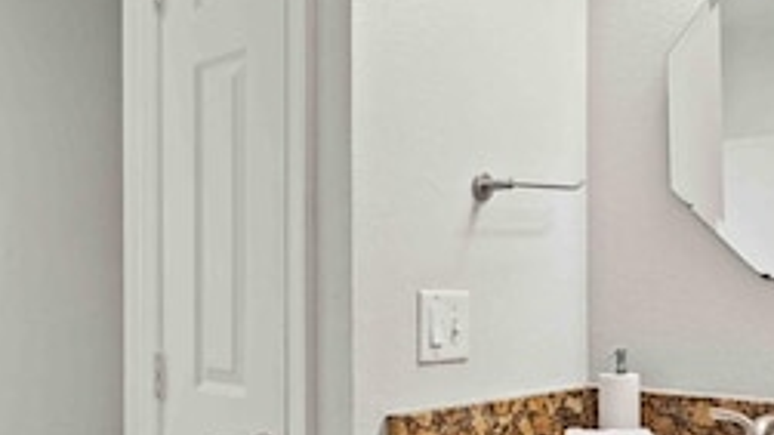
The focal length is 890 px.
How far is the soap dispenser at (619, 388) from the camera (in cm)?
163.3
